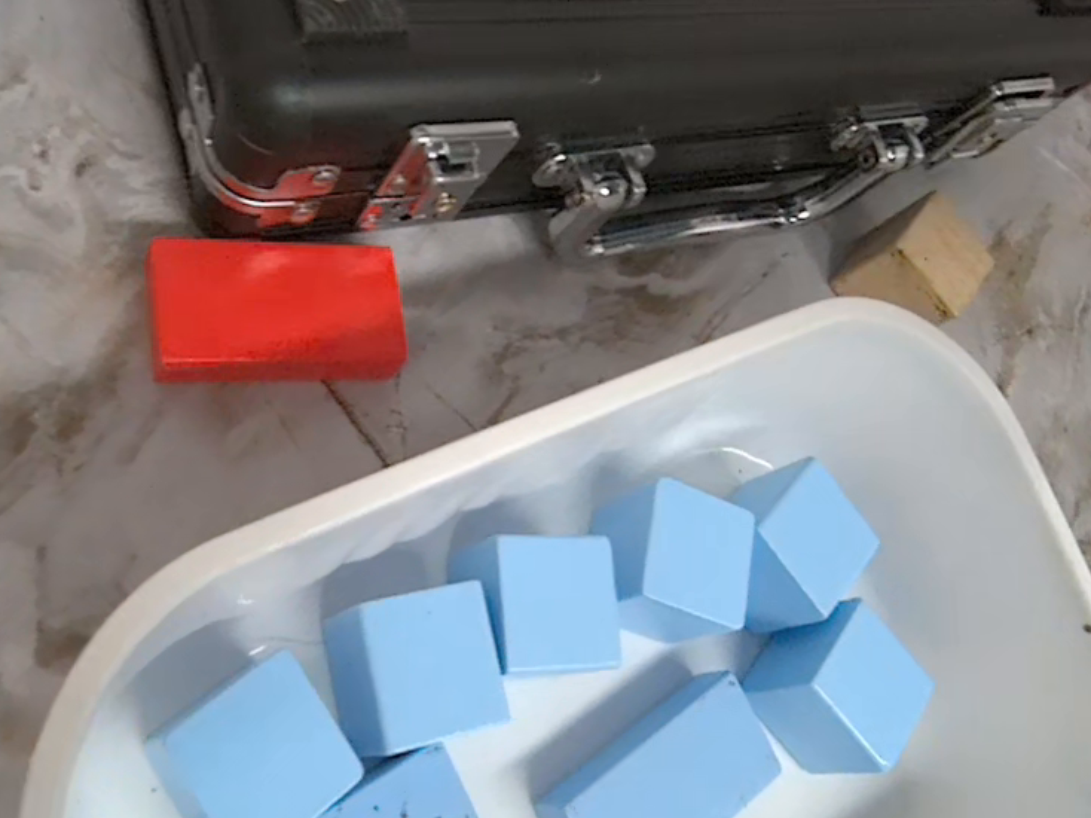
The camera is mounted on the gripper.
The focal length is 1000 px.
Input: If I want a cropped picture showing the cube @ <837, 689> without the red block @ <263, 311>, should I cut from the right or left side?
Output: left
Input: If a spotlight sweeping sideways lit the red block @ <263, 311> first and then the cube @ <837, 689>, which way was it moving, left or right?
Output: right
